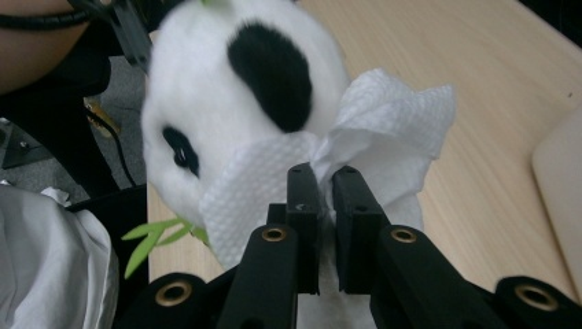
The camera's distance to pixel (x=363, y=39) comes out to 453 mm.
From the viewpoint of this photo, pixel (x=328, y=167) is 107 mm away.
Pixel (x=367, y=41) is at a depth of 450 mm.
Pixel (x=183, y=81) appears at a camera distance of 130 mm.
The 3D distance between pixel (x=367, y=41) and pixel (x=492, y=225) comes to 305 mm.
Between pixel (x=327, y=95) and pixel (x=492, y=225), the one that comes first in depth is pixel (x=327, y=95).
